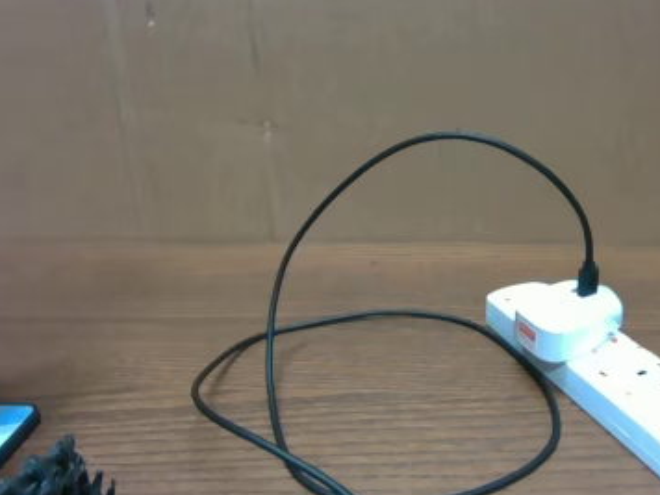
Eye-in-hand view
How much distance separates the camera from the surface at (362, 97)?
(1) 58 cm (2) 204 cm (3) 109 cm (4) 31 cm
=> 1
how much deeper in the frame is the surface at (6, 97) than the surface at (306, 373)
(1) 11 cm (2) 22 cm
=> 2
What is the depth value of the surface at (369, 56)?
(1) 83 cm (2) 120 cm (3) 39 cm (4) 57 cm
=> 4
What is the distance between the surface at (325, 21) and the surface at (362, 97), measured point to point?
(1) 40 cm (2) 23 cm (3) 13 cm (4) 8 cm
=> 4
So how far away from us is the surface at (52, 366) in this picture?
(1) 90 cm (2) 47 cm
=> 2
